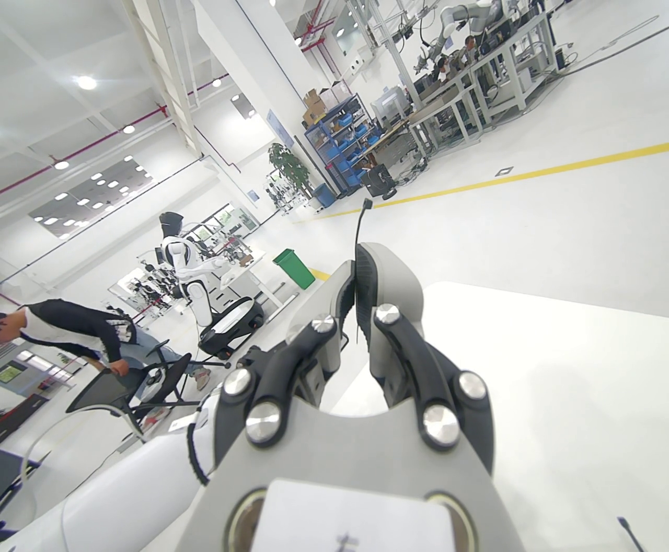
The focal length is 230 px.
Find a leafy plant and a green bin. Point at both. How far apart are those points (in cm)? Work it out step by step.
Leafy plant: pixel (282, 158), depth ~ 523.3 cm
Green bin: pixel (289, 261), depth ~ 260.2 cm
Gap across the image ~ 246.7 cm
Depth gap = 523.3 - 260.2 = 263.1 cm
Total distance = sqrt(gap across the image**2 + depth gap**2) = sqrt(246.7**2 + 263.1**2) = 360.7 cm
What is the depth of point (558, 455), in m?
0.245
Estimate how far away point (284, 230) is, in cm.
578.3
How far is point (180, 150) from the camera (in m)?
6.299
